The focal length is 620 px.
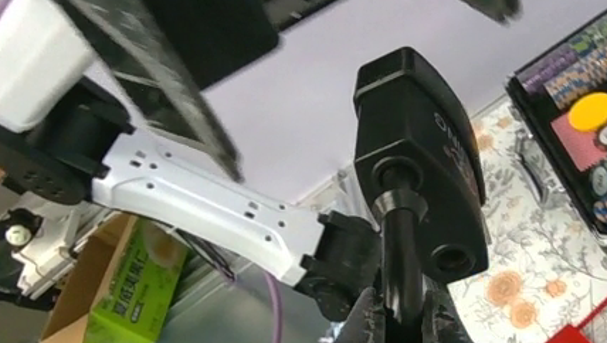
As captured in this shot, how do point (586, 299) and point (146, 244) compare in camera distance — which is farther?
point (146, 244)

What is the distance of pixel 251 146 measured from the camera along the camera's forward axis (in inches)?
34.98

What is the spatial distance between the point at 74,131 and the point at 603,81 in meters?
0.513

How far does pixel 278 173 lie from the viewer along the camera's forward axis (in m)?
0.919

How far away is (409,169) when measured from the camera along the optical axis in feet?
0.504

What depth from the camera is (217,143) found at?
0.183 meters

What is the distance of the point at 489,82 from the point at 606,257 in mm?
378

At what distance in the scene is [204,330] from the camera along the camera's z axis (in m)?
0.907

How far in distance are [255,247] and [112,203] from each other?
125mm

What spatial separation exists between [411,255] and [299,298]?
2.238 ft

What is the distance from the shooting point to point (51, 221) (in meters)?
1.512

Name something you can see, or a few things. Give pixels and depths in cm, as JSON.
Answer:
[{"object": "padlock", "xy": [426, 165], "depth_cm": 15.3}]

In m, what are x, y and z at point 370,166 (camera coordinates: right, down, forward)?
(0.017, -0.001, 0.154)

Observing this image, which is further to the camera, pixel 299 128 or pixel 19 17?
pixel 299 128

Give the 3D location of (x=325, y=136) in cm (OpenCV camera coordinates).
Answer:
(3.4, -4.9, 88.8)

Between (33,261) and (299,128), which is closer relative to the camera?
(299,128)

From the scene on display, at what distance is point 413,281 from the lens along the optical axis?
0.128 metres

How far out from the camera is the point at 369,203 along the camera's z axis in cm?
15.7
